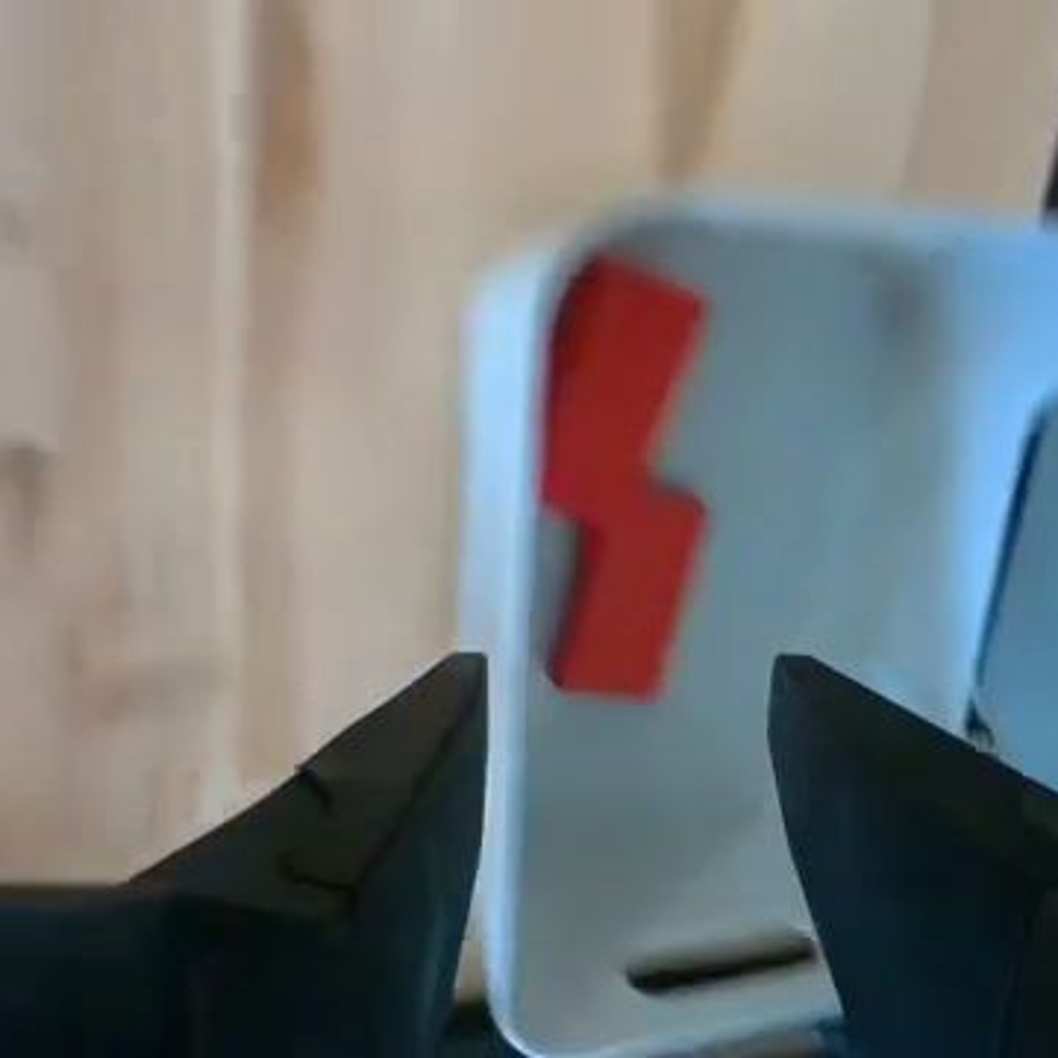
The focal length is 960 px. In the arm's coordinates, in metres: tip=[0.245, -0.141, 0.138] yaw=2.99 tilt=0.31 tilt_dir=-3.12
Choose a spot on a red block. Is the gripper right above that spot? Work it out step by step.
Red block: pixel (642, 548)
Spot straight below the gripper: (423, 448)
Gap right in the image ~ 0.056 m
Gap up in the image ~ -0.028 m
Image right, in the arm's axes = (cos(yaw), sin(yaw)) = (cos(2.99), sin(2.99)) = (-0.989, 0.151)
Image up, in the arm's axes = (-sin(yaw), cos(yaw)) = (-0.151, -0.989)
Move = gap right * image right + gap up * image up = 0.056 * (-0.989, 0.151) + (-0.028) * (-0.151, -0.989) = (-0.051, 0.036) m
Target = tip + move = (0.245, -0.141) + (-0.051, 0.036) = (0.194, -0.105) m
Distance to move = sqrt((-0.051)**2 + 0.036**2) = 0.062 m
Lined up (within 0.02 m)? 0.062 >= 0.02, so no
